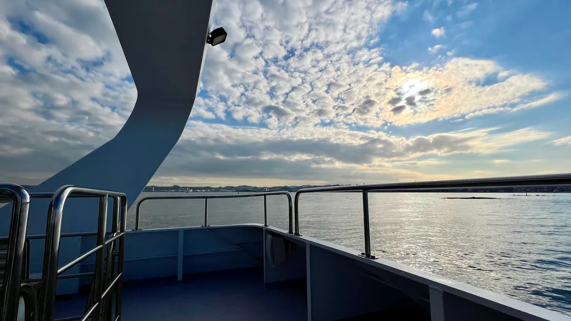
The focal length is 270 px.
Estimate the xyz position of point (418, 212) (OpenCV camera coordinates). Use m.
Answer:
(10.16, 4.00, 21.04)

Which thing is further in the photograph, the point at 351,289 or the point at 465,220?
the point at 465,220

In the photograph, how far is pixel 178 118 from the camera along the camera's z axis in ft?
10.2

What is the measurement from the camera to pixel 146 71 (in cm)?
232

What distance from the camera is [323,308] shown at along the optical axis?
193 centimetres

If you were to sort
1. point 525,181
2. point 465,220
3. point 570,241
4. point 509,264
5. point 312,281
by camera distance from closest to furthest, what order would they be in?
point 525,181 < point 312,281 < point 509,264 < point 570,241 < point 465,220

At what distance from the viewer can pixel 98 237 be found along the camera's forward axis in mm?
1100

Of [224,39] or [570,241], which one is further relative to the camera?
[570,241]

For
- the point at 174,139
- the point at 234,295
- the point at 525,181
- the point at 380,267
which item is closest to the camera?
the point at 525,181

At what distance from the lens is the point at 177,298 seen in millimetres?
2562

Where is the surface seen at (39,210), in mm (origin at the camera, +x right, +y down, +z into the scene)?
(-2350, 479, 2454)

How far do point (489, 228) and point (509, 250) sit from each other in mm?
4743

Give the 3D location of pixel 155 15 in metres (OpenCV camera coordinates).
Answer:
(-0.82, -0.91, 1.67)

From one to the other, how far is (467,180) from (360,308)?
1434 millimetres

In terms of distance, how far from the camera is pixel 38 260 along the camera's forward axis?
95.5 inches

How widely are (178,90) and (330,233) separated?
382 inches

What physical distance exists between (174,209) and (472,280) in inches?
835

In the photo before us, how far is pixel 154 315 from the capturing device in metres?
2.18

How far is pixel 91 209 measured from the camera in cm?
270

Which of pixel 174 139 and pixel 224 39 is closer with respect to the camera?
pixel 224 39

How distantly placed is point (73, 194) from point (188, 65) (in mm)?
1624

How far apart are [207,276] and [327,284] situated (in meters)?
1.86

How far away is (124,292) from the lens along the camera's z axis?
2707mm
